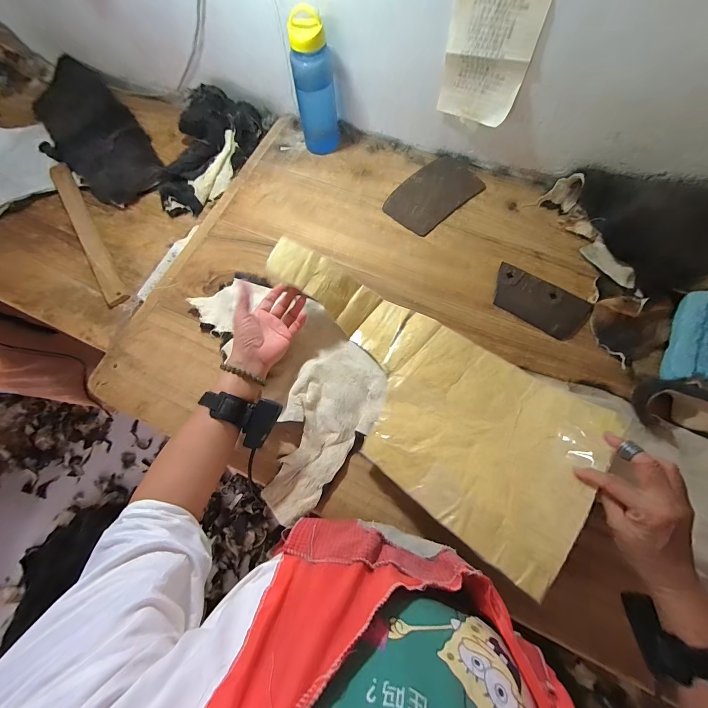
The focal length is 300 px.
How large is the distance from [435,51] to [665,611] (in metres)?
0.848

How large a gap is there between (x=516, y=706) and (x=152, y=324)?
0.708 m

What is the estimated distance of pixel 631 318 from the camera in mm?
520

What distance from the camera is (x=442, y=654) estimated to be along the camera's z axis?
0.747 feet

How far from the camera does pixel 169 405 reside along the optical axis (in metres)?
0.545

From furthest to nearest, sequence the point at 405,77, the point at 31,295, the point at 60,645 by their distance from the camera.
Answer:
the point at 31,295
the point at 405,77
the point at 60,645

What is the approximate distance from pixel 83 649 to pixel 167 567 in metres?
0.074

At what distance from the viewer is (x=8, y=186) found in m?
0.810

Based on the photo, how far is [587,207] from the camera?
0.600 m

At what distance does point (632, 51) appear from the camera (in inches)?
17.37

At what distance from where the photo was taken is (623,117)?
1.653 ft

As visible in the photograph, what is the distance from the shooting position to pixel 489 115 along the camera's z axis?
0.573 meters

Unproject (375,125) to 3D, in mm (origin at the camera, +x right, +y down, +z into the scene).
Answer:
(51, -533, 706)

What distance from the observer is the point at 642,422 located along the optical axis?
472 mm

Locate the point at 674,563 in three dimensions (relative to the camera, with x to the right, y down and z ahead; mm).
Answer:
(327, 213, 309)

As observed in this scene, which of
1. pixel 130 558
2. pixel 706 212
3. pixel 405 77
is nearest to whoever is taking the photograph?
pixel 130 558

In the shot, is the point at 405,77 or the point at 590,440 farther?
the point at 405,77

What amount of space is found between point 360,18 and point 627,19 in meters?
0.409

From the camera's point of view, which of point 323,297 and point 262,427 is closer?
point 262,427

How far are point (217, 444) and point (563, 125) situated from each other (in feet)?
2.597

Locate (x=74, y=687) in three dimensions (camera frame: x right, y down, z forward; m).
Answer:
(-0.161, 0.192, 0.174)

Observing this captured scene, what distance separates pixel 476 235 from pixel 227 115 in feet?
2.193
